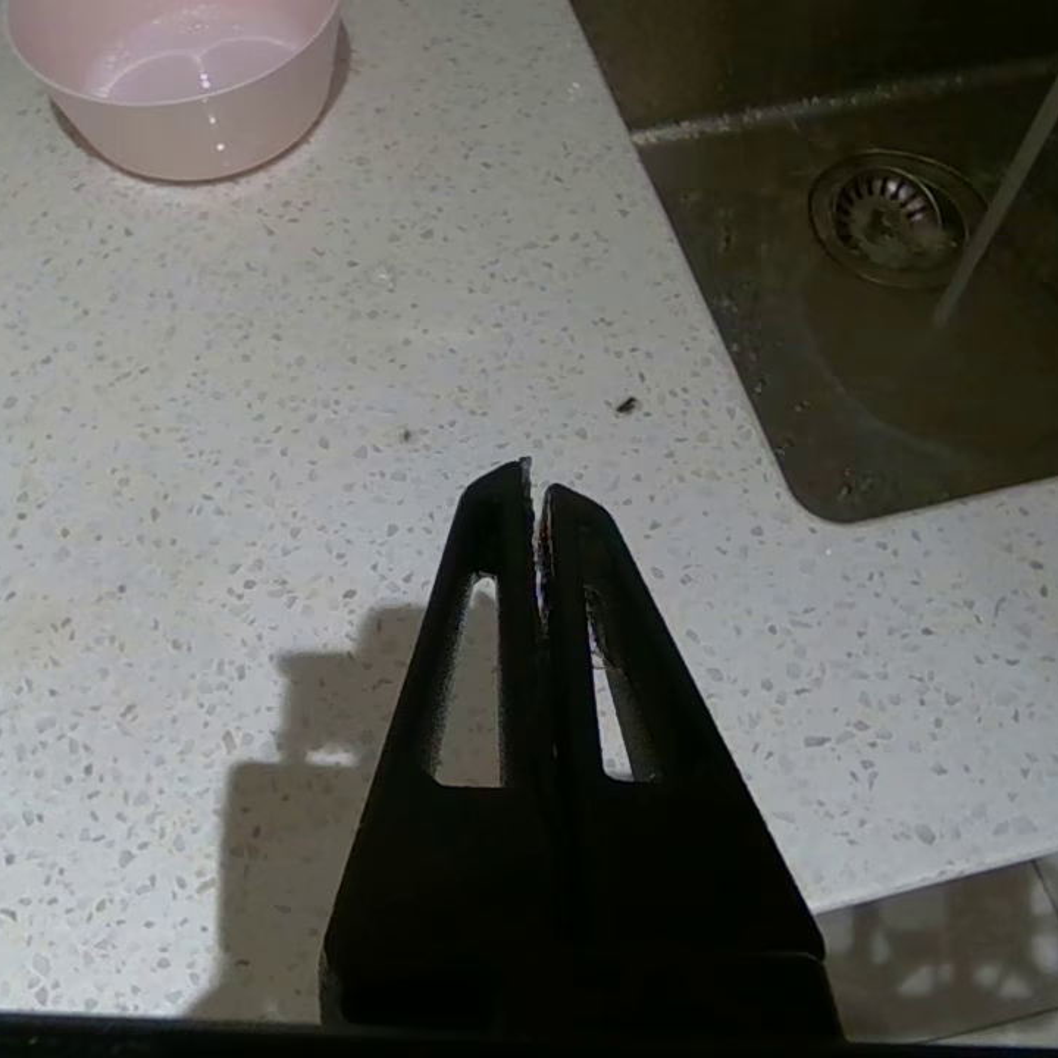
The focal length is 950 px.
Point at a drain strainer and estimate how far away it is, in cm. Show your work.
Pixel: (892, 203)
Edge pixels: (817, 181), (961, 248)
Apparent span = sqrt((961 - 817)**2 + (248 - 181)**2) = 159 px
Actual span ~ 10.1 cm
Depth = focal length * actual span / apparent span = 950 * 10.1 / 159 = 60.3 cm
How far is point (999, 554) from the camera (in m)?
0.279
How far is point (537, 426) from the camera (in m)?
0.306
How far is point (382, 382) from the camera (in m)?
0.316
